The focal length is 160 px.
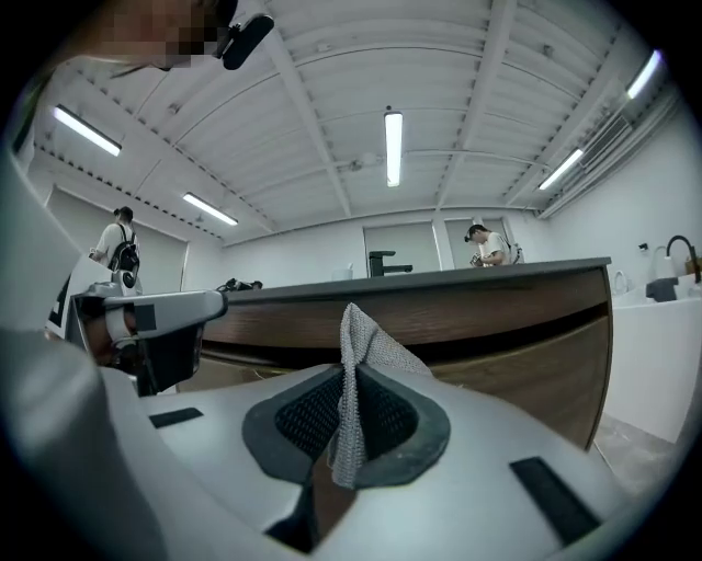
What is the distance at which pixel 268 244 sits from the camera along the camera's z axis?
148.98 inches

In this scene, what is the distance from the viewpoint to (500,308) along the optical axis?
128 millimetres

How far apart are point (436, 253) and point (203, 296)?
3.666 metres

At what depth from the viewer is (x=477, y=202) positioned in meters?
2.865

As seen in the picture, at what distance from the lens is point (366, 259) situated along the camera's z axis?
335.1 cm

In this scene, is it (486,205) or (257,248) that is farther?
(257,248)

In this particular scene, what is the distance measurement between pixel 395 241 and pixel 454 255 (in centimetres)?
128.0

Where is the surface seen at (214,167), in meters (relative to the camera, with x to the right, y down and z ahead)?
(-2.066, -1.734, 1.748)

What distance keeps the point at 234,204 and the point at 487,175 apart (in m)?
4.725

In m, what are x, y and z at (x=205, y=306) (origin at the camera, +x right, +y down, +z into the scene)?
(-0.120, 0.020, 0.109)

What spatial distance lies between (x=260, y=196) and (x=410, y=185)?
280.8 cm

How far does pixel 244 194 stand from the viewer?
8.269 ft

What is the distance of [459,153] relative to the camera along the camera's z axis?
1.707 m

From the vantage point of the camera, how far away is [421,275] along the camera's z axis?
5.71 inches

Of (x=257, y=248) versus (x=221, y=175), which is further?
(x=257, y=248)

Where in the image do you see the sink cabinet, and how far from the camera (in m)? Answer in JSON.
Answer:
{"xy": [483, 317], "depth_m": 0.131}

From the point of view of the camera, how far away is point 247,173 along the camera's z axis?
2.071m

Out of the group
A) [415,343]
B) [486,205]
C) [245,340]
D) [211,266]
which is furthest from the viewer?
[211,266]
